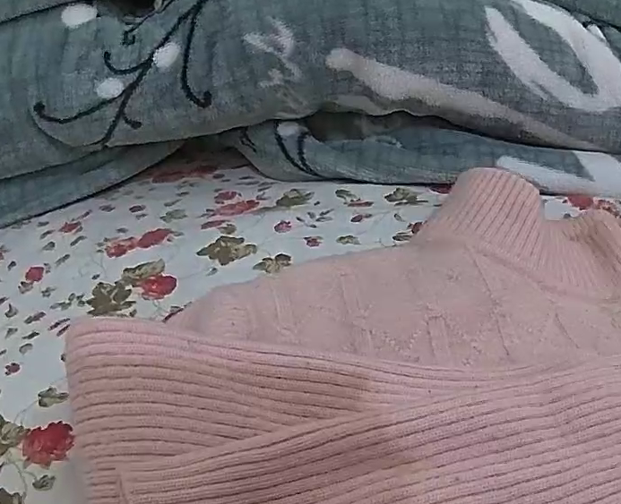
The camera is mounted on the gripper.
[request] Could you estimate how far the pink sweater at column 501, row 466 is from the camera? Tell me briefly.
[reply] Its depth is about 114 mm.
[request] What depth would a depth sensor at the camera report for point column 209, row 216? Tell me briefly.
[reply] 292 mm or so.
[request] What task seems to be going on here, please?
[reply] It looks like a piece of clothing is being folded on a bed.
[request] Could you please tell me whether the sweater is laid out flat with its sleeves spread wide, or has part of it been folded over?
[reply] Part of the sweater appears to be folded over across its front.
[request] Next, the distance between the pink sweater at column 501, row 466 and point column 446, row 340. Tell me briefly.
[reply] 67 mm or so.
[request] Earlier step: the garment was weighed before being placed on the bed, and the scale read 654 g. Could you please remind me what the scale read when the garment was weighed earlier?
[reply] 654 g
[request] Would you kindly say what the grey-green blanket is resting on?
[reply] The grey-green blanket is resting on a white sheet with a floral print.
